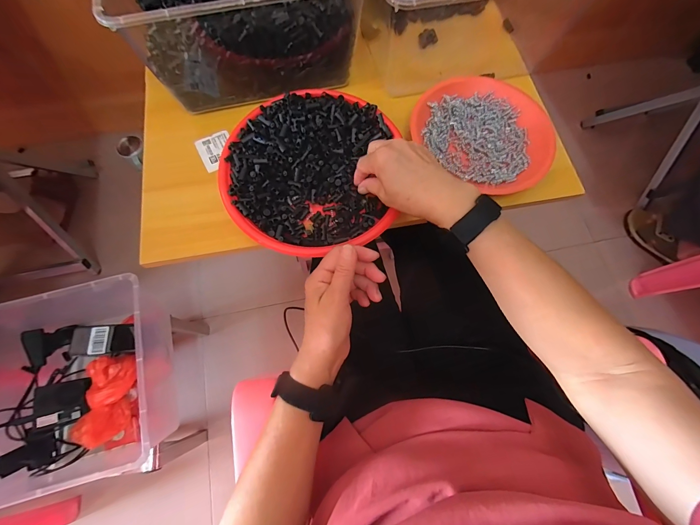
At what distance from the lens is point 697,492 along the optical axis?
188 millimetres

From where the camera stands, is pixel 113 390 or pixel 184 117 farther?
pixel 113 390

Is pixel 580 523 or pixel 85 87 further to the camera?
pixel 85 87

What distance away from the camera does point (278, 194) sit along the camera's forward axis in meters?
0.39

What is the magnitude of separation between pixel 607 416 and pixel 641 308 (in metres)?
0.90

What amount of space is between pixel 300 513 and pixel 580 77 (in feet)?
5.26

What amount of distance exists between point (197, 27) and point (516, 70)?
0.47 m

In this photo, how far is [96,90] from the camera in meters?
0.93

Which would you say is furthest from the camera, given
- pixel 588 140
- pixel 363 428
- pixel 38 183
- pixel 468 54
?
pixel 588 140

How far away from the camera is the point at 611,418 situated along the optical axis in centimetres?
24.6

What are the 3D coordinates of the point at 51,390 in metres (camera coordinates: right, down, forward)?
(-0.506, 0.216, 0.516)

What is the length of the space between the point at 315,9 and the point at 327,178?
8.22 inches

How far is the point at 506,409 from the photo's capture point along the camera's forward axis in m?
0.40

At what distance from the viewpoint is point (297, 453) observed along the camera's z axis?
0.918 feet

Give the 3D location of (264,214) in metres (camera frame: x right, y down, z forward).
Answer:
(-0.107, -0.059, 0.380)

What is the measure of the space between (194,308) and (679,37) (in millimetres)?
1817

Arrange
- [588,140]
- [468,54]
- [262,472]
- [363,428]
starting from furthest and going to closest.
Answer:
[588,140] > [468,54] > [363,428] > [262,472]

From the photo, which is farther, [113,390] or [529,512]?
[113,390]

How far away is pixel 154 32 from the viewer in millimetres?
390

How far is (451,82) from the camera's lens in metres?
0.45

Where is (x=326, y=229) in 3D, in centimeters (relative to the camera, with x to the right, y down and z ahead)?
(-3.0, -4.1, 38.5)

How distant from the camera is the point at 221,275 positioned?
0.92m

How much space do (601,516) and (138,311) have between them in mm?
614
